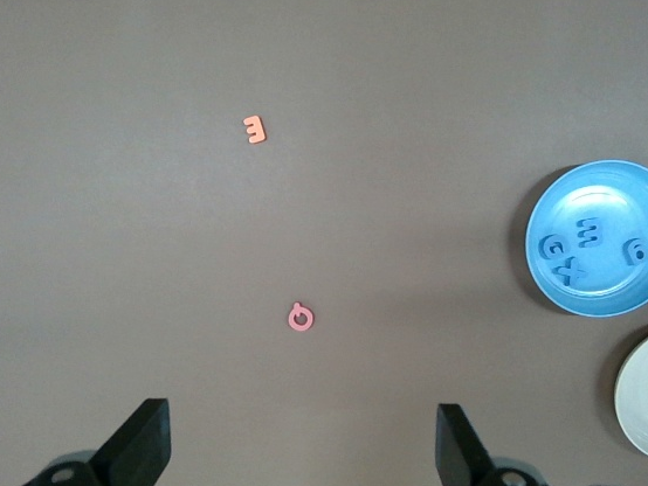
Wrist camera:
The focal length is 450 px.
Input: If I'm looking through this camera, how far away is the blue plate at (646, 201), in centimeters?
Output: approx. 56.8 cm
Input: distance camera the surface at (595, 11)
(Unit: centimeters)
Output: approx. 55.4 cm
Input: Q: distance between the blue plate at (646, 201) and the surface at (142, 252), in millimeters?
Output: approx. 660 mm
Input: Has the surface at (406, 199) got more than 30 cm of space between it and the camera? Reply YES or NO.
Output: YES
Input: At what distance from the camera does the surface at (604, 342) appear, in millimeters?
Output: approx. 601 mm
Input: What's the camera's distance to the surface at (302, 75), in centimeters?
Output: approx. 57.6 cm
